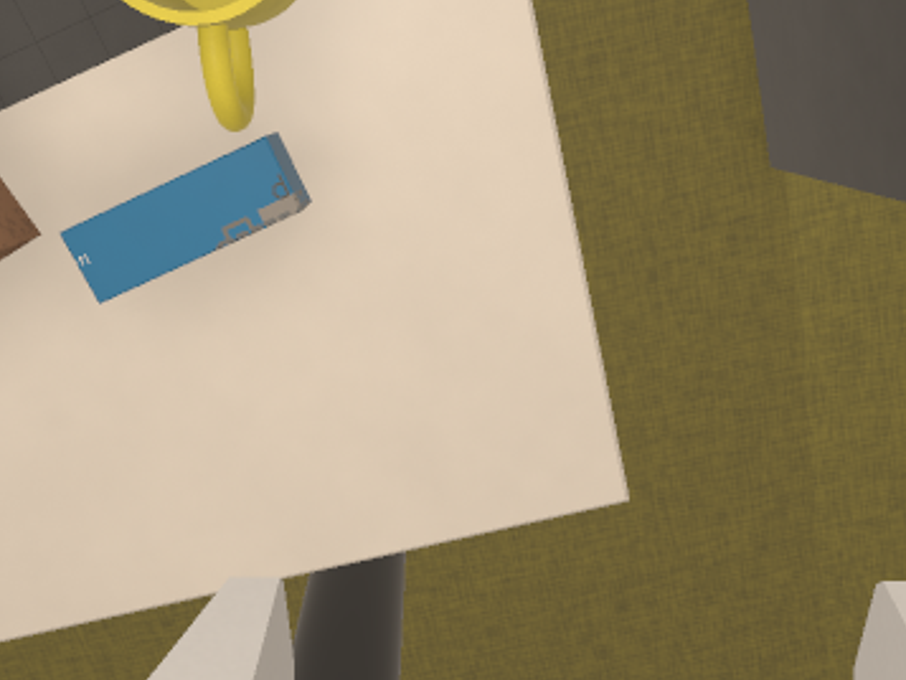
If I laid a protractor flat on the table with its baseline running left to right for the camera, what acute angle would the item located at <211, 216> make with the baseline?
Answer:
24 deg.
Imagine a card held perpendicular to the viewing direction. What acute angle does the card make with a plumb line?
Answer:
76 deg.
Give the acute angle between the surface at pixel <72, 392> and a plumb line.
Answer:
90 deg.
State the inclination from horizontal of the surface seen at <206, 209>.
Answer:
0 deg.
